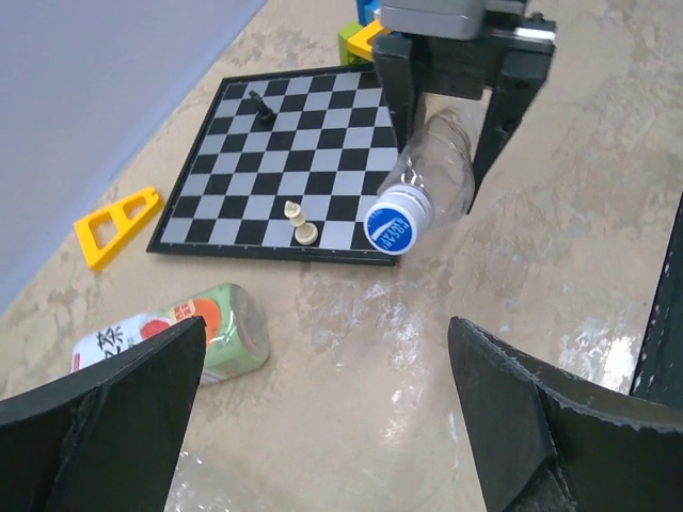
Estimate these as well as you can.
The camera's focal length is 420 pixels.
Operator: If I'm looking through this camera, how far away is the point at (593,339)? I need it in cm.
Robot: 36.7 centimetres.
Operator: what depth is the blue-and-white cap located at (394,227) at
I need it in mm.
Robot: 210 millimetres.
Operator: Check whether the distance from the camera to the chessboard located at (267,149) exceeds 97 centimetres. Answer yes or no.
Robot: No.
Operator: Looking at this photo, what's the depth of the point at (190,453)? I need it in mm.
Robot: 404 millimetres.
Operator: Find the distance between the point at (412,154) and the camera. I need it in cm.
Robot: 24.1 centimetres.
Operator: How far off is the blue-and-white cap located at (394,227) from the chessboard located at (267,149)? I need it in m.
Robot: 0.388 metres.
